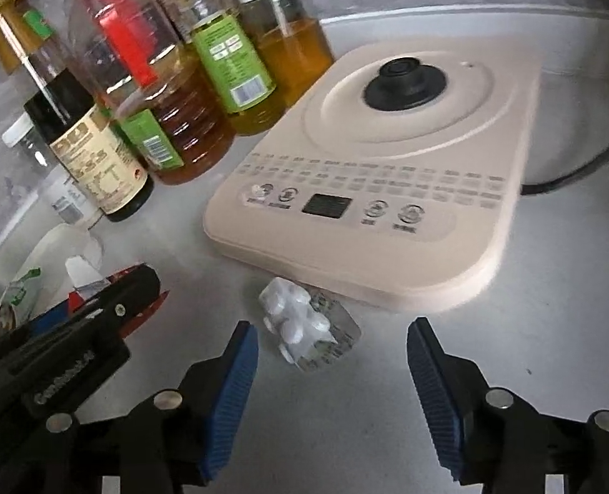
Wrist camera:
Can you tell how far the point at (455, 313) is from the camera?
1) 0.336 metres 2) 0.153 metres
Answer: 2) 0.153 metres
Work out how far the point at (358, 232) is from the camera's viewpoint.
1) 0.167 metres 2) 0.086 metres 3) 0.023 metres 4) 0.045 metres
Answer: 1) 0.167 metres
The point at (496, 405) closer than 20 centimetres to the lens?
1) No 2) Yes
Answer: 2) Yes
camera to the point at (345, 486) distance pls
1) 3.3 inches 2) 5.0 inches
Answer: 2) 5.0 inches
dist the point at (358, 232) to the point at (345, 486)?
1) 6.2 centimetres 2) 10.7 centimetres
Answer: 2) 10.7 centimetres
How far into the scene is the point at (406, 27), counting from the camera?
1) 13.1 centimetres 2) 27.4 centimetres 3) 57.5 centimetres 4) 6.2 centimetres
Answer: 2) 27.4 centimetres
